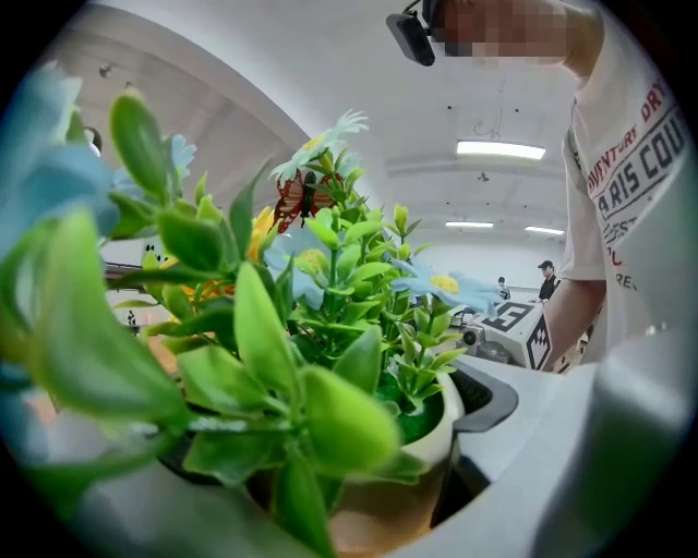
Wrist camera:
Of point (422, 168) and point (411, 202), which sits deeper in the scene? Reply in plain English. I'd go with point (411, 202).
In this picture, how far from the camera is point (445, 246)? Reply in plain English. Around 4.37 metres.
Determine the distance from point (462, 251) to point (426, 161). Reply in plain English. 2.88 metres
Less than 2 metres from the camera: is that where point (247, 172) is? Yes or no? no
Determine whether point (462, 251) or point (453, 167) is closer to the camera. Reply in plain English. Point (453, 167) is closest.
